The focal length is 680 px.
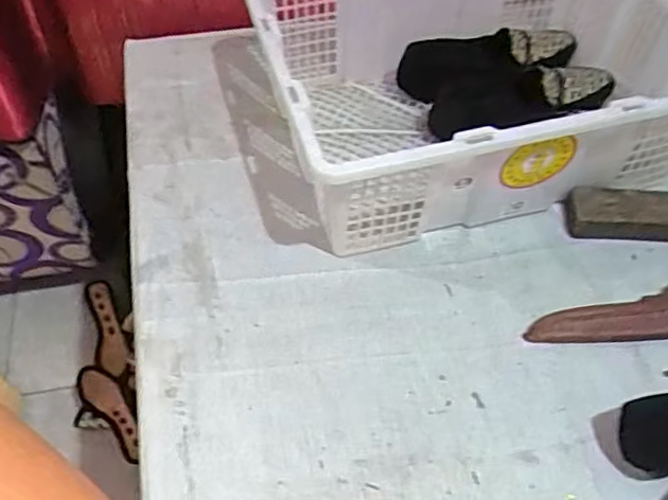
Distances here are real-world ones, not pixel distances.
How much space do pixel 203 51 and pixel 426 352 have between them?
542 millimetres

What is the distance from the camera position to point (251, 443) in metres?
0.604

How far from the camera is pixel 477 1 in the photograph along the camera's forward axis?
0.862 meters

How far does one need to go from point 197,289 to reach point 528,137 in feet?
1.181

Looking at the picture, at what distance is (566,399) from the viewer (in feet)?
2.056

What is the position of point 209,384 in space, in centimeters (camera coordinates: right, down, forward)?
(-11.8, 12.7, 63.8)

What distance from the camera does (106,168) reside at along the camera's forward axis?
1.293 metres

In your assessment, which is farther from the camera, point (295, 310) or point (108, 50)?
point (108, 50)

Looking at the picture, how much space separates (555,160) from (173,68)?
1.706ft

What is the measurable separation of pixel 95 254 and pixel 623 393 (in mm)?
1122

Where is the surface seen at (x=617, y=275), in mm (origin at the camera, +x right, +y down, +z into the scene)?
(301, 28, 718)

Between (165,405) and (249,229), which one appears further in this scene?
(249,229)

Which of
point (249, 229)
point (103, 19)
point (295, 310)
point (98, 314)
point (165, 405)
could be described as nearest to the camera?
point (165, 405)

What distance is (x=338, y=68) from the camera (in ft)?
2.952

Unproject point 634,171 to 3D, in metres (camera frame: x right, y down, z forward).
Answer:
(0.333, -0.088, 0.749)

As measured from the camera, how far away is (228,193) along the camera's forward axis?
2.568 feet

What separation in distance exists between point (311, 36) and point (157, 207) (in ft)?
0.961

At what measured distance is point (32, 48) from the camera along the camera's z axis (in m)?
1.152

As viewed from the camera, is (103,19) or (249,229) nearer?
(249,229)

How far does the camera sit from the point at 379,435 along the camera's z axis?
60.7 cm

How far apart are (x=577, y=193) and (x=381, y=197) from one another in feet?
0.778

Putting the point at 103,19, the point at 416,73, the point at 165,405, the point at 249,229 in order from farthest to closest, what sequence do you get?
the point at 103,19 > the point at 416,73 > the point at 249,229 > the point at 165,405

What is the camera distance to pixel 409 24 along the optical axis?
0.859m
